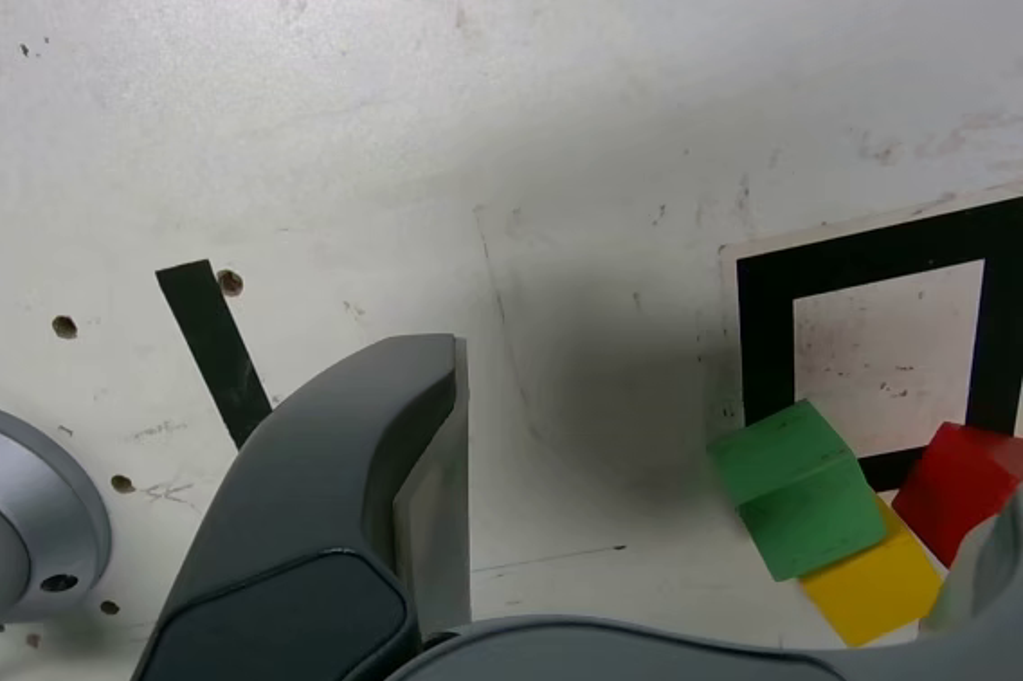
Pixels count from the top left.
### The green cube at (x=796, y=485) width? Answer in centimetres. Use a full sentence.
Side to side, the width of the green cube at (x=796, y=485) is about 4.0 centimeters.

### So how far away from us is the green cube at (x=796, y=485) in this picture? Answer in centimetres. Use a full sentence.
Along the camera's viewing axis, the green cube at (x=796, y=485) is 23.3 centimeters out.

